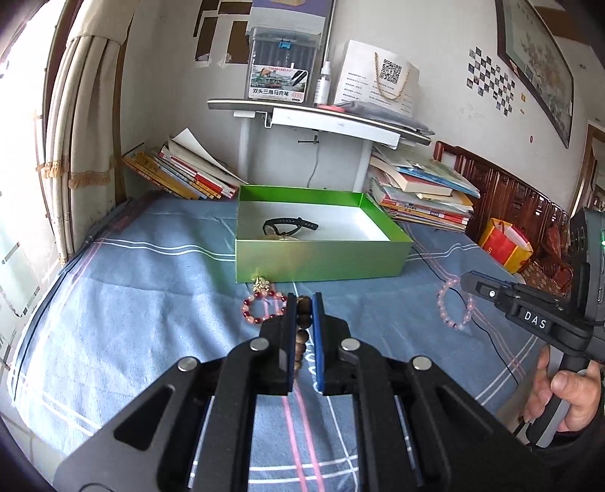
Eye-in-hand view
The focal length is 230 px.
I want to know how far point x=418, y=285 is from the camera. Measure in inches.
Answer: 14.6 in.
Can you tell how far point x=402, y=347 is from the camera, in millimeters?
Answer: 256 mm.
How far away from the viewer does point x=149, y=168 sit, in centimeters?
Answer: 45.0 cm.
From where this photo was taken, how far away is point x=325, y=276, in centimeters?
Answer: 34.4 cm.
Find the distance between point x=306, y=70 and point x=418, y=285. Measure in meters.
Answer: 0.493 m.
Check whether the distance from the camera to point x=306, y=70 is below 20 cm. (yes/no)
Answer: No.
